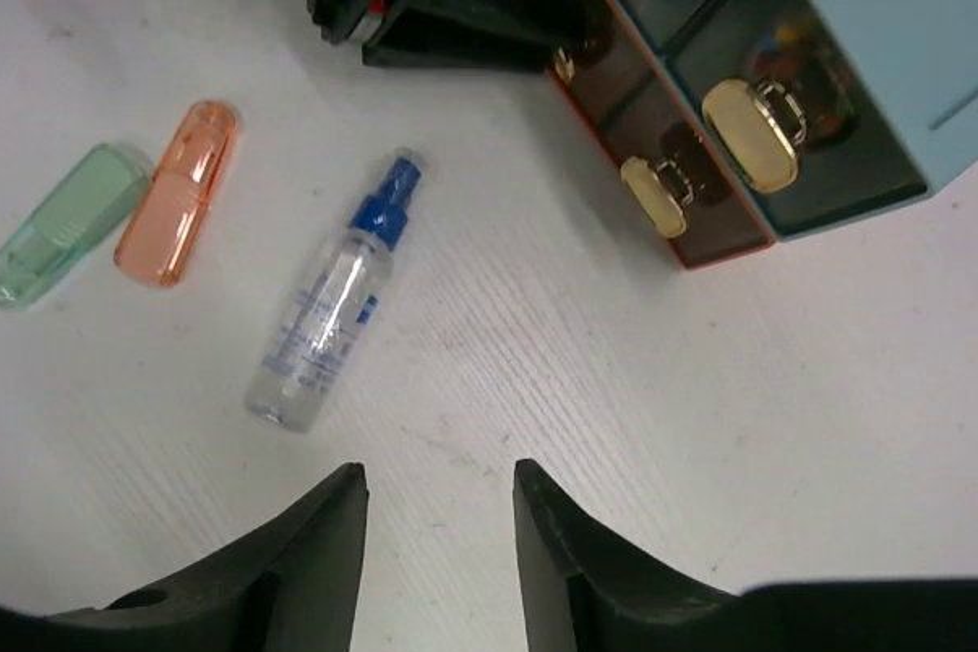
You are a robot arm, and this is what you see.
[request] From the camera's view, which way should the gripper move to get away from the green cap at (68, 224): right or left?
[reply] right
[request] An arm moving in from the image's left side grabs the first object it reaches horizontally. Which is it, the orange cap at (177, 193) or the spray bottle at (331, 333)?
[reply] the orange cap
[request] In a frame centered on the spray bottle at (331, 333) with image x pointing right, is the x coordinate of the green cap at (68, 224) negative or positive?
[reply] negative
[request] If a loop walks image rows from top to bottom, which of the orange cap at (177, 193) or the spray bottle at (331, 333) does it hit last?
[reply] the spray bottle
